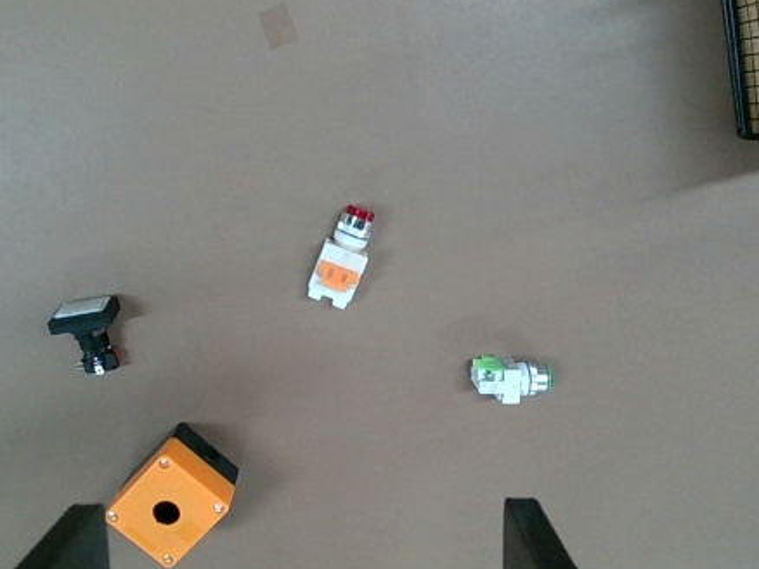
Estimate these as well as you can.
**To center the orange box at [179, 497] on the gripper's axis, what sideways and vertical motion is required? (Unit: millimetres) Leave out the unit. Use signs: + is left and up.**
[130, -159]

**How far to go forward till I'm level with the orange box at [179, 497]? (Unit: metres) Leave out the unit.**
0.363

